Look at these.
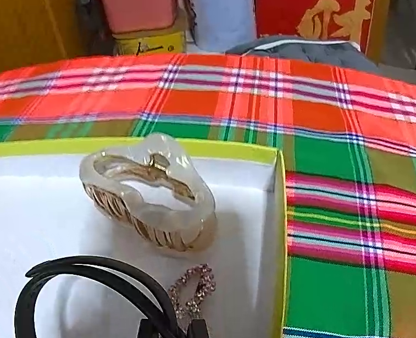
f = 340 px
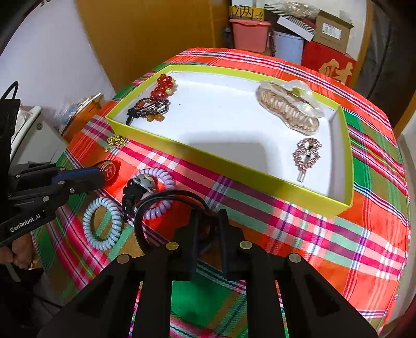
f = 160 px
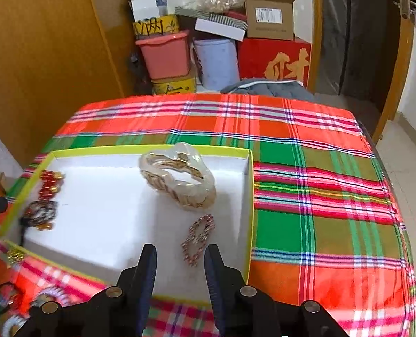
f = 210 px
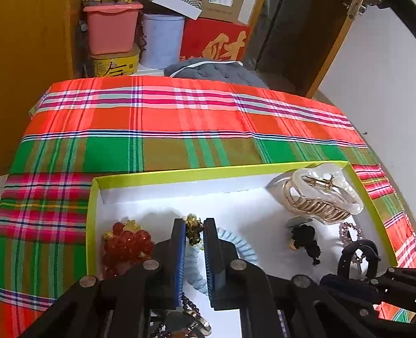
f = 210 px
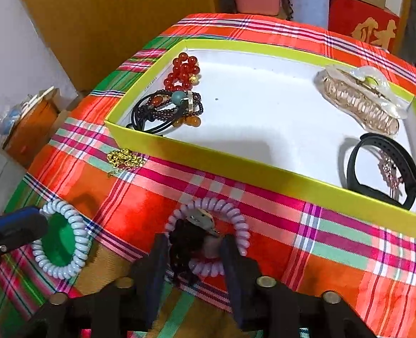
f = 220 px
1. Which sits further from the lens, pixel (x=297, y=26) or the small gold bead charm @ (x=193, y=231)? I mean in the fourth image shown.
Pixel (x=297, y=26).
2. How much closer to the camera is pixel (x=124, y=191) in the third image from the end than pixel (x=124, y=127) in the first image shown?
4.1 centimetres.
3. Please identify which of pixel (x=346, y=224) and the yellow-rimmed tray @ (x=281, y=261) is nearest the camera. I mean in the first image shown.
The yellow-rimmed tray @ (x=281, y=261).
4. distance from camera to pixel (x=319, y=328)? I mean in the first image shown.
About 14.7 centimetres.
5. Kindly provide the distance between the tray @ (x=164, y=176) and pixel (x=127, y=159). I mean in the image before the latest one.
About 5.7 centimetres.
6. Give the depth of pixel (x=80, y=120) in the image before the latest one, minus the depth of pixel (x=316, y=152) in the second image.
5.1 centimetres.
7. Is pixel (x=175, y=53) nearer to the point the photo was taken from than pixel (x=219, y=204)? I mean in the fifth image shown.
No.
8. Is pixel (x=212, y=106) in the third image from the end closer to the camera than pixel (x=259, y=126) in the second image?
No.
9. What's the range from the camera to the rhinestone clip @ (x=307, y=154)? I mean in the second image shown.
About 14.5 centimetres.
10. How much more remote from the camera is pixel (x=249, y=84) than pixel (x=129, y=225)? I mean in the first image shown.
About 11.9 centimetres.
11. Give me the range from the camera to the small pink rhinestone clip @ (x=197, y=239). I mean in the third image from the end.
About 18.1 centimetres.
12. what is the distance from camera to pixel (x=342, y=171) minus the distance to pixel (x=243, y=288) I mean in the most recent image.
About 7.1 centimetres.
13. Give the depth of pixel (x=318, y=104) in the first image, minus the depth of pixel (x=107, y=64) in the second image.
-42.9 centimetres.
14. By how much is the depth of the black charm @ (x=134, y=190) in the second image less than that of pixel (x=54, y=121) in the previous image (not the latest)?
5.3 centimetres.
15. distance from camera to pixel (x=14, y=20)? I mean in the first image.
About 59.2 centimetres.
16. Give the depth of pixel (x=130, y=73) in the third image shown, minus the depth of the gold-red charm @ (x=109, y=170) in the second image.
61.3 centimetres.
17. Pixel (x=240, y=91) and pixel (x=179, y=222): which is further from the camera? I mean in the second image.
Pixel (x=240, y=91).
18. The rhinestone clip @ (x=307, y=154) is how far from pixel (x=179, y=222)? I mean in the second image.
About 14.4 centimetres.
